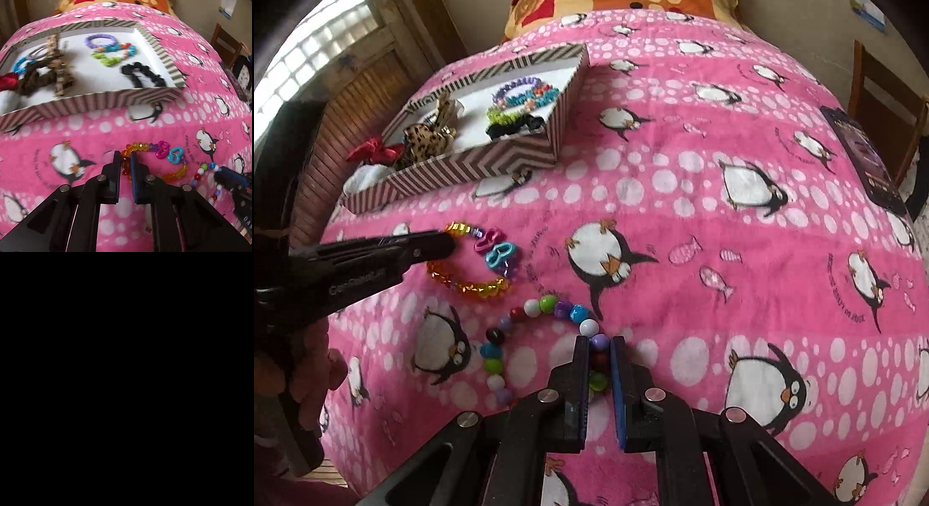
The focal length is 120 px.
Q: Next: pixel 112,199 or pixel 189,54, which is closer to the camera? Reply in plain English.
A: Should be pixel 112,199.
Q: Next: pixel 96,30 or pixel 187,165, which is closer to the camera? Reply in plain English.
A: Should be pixel 187,165.
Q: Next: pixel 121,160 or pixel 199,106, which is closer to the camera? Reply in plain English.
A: Should be pixel 121,160.
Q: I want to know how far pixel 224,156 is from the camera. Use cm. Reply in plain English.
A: About 14.7 cm from the camera.
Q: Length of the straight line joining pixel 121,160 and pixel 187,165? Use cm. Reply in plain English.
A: I get 8.5 cm.
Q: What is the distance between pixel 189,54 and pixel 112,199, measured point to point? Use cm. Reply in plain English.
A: Looks like 35.4 cm.
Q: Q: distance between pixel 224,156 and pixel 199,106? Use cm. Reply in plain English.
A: My estimate is 10.0 cm.
